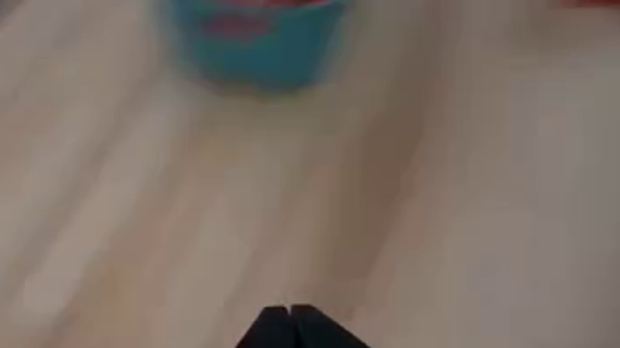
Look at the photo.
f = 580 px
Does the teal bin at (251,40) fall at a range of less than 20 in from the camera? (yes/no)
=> yes
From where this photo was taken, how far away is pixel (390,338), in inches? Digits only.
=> 9.3
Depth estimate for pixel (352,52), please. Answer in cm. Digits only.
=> 33.9
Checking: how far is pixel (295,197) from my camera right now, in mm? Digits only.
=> 274
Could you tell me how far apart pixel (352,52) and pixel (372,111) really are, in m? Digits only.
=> 0.045
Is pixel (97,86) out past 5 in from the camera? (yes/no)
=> yes
